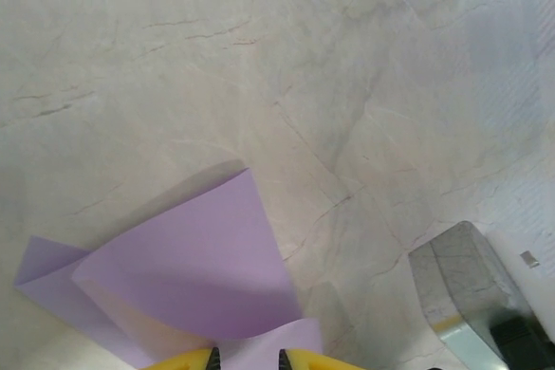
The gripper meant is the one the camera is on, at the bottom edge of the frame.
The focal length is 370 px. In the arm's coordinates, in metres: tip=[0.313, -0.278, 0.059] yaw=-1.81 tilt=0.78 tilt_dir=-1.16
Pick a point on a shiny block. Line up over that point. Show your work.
Shiny block: pixel (465, 283)
Going straight down, the gripper lands at: (190, 339)
Error right in the image ≈ 0.055 m
Error up in the image ≈ 0.019 m
Image right, in the arm's axes = (cos(yaw), sin(yaw)) = (cos(-1.81), sin(-1.81)) = (-0.237, -0.972)
Image up, in the arm's axes = (-sin(yaw), cos(yaw)) = (0.972, -0.237)
Move = error right * image right + error up * image up = 0.055 * (-0.237, -0.972) + 0.019 * (0.972, -0.237) = (0.005, -0.058) m
New position = tip + move = (0.313, -0.278) + (0.005, -0.058) = (0.318, -0.336) m
Distance to move = sqrt(0.005^2 + (-0.058)^2) = 0.058 m
Lined up before the move (within 0.02 m)? 0.058 >= 0.02, so no
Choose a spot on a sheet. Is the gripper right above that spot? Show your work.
Sheet: pixel (195, 273)
Going straight down, the gripper lands at: (190, 339)
Error right in the image ≈ 0.007 m
Error up in the image ≈ 0.019 m
Image right, in the arm's axes = (cos(yaw), sin(yaw)) = (cos(-1.81), sin(-1.81)) = (-0.237, -0.972)
Image up, in the arm's axes = (-sin(yaw), cos(yaw)) = (0.972, -0.237)
Move = error right * image right + error up * image up = 0.007 * (-0.237, -0.972) + 0.019 * (0.972, -0.237) = (0.017, -0.011) m
New position = tip + move = (0.313, -0.278) + (0.017, -0.011) = (0.330, -0.289) m
Distance to move = sqrt(0.017^2 + (-0.011)^2) = 0.02025 m
Lined up (within 0.02 m)? 0.02025 >= 0.02, so no
